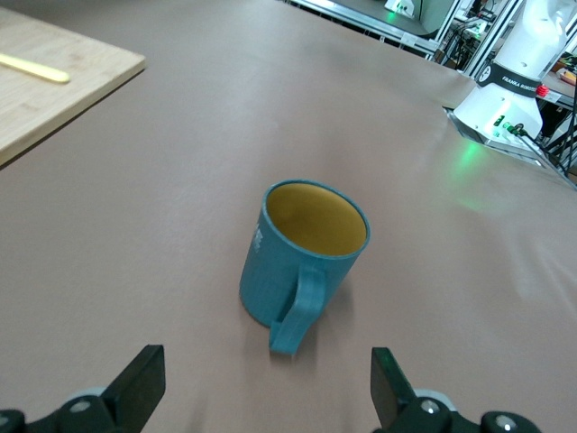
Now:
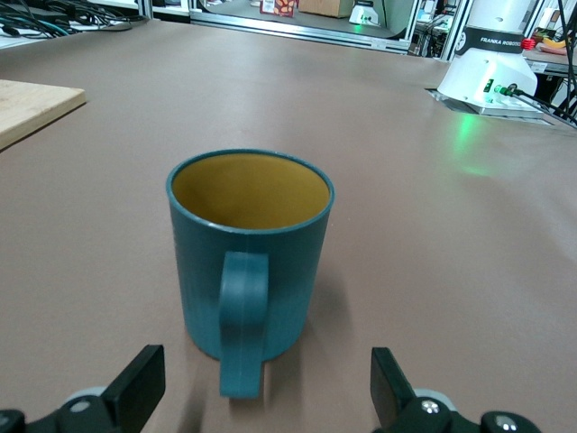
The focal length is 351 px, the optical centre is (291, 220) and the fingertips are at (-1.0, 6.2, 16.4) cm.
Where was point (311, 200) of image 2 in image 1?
[353, 234]
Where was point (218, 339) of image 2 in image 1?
[275, 313]
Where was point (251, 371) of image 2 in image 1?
[297, 338]
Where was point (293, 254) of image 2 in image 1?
[337, 272]
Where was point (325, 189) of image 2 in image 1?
[363, 228]
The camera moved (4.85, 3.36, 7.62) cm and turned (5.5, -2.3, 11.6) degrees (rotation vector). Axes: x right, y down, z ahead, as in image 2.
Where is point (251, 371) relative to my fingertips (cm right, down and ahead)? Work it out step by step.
Same point in image 1: (297, 338)
Lens distortion: small
Corrected for the turn = (297, 338) rotated by (-5.5, 2.3, -11.6) degrees = (340, 372)
Disparity in x = 340 - 251 = 89 px
Pixels from centre = 340 - 291 = 49 px
Depth = (focal length × move right - pixels from centre × move ahead) / disparity = (351 × 4.85 - 49 × 7.62) / 89 = (1702.35 - 373.38) / 89 = 1328.97 / 89 = 14.9 cm
Right of the camera = (x - centre x) × depth / focal length = (251 - 291) × 14.9 / 351 = -1.7 cm
Down from the camera = (y - centre y) × depth / focal length = (371 - 220) × 14.9 / 351 = 6.4 cm
From the fingertips = (right, down, depth) - fingertips = (-1.7, 6.4, 14.9) - (-1.0, 6.2, 16.4) = (-0.7, 0.2, -1.5) cm
Would closing now pinch that exact spot? yes
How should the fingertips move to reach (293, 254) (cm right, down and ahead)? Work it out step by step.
Same point in image 1: (337, 272)
Lens distortion: small
Corrected for the turn = (337, 272) rotated by (-5.5, 2.3, -11.6) degrees = (366, 295)
Disparity in x = 366 - 293 = 73 px
Pixels from centre = 366 - 291 = 75 px
Depth = (focal length × move right - pixels from centre × move ahead) / disparity = (351 × 4.85 - 75 × 7.62) / 73 = (1702.35 - 571.5) / 73 = 1130.85 / 73 = 15.5 cm
Right of the camera = (x - centre x) × depth / focal length = (293 - 291) × 15.5 / 351 = 0.1 cm
Down from the camera = (y - centre y) × depth / focal length = (254 - 220) × 15.5 / 351 = 1.5 cm
From the fingertips = (right, down, depth) - fingertips = (0.1, 1.5, 15.5) - (-1.0, 6.2, 16.4) = (1.1, -4.7, -0.9) cm
Would closing now pinch that exact spot? no
